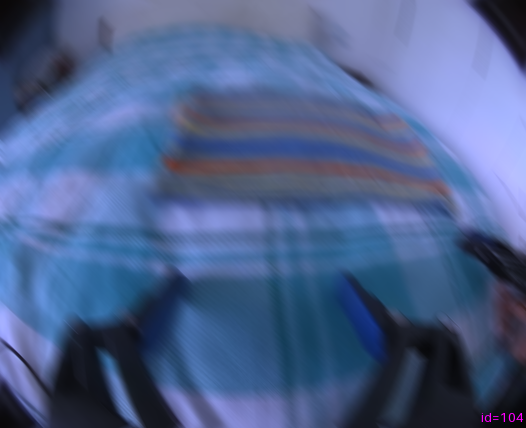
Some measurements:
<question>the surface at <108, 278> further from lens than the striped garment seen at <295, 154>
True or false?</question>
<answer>false</answer>
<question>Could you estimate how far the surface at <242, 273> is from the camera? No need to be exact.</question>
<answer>approx. 5 inches</answer>
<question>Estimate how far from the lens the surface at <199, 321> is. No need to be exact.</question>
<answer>approx. 4 inches</answer>
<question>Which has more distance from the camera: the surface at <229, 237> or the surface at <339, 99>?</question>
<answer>the surface at <339, 99></answer>
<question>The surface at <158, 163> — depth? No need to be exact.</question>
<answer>approx. 7 inches</answer>
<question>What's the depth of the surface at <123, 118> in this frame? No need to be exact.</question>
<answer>approx. 9 inches</answer>
